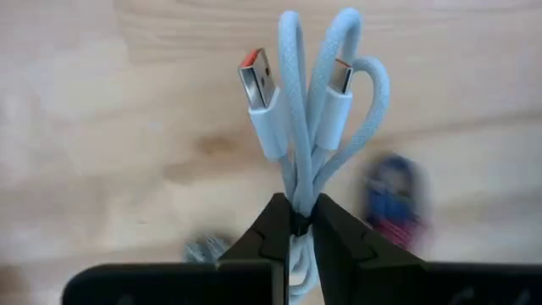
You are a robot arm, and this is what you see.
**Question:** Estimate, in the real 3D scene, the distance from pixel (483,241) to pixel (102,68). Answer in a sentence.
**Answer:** Taking depth into account, pixel (483,241) and pixel (102,68) are 23cm apart.

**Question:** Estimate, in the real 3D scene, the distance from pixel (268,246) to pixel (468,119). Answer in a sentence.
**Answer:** Taking depth into account, pixel (268,246) and pixel (468,119) are 13cm apart.

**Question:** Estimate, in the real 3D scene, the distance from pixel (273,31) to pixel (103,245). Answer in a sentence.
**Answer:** Taking depth into account, pixel (273,31) and pixel (103,245) are 17cm apart.

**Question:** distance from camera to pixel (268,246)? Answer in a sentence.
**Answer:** Pixel (268,246) appears at a camera distance of 6cm.

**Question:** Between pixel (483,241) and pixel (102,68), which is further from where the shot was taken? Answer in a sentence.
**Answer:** Comparing pixel (483,241) and pixel (102,68), the more distant object is pixel (483,241).

